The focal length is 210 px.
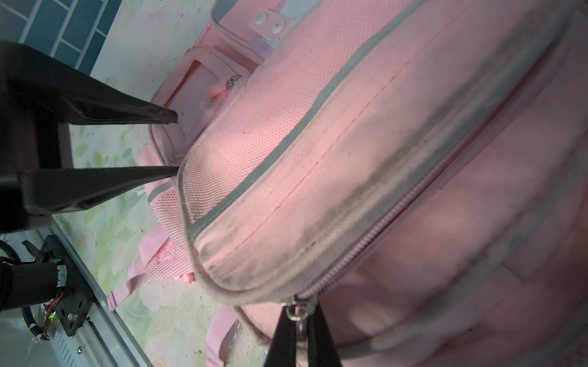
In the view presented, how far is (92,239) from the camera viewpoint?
36.9cm

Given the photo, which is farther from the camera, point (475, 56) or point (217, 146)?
point (217, 146)

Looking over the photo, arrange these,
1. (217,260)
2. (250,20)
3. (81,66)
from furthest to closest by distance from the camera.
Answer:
(81,66) > (250,20) > (217,260)

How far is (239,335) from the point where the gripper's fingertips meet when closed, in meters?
0.18

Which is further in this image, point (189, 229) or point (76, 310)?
point (76, 310)

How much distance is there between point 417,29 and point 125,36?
60.3 centimetres

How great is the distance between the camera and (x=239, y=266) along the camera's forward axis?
0.10 meters

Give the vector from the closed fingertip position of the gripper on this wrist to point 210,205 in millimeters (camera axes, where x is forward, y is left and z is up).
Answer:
(25, 50, 43)

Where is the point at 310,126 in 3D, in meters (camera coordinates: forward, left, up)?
(0.099, -0.006, 0.029)

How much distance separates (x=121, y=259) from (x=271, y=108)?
0.37 meters

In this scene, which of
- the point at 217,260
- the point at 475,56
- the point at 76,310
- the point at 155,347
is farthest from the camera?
the point at 76,310

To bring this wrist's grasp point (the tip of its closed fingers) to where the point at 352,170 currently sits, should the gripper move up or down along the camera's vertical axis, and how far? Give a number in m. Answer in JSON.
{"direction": "up", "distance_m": 0.059}

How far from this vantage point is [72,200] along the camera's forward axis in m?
0.10

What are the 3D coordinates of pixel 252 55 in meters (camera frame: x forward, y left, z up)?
(0.181, 0.041, 0.112)

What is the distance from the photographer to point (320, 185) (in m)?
0.09

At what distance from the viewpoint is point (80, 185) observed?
108mm

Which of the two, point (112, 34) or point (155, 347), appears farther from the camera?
point (112, 34)

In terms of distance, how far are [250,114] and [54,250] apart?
52.7 cm

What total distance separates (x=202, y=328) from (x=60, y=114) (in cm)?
23.7

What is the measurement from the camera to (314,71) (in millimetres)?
115

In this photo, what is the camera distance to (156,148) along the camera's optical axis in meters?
0.18

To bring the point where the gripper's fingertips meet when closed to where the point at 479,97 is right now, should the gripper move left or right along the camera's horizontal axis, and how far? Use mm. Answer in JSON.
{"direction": "right", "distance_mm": 64}

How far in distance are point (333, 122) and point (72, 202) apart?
13.6cm

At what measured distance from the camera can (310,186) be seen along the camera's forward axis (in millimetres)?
91

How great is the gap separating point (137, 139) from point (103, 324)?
0.933ft

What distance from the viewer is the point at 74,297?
343mm

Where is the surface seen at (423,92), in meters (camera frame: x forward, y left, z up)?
(0.074, -0.044, 0.033)
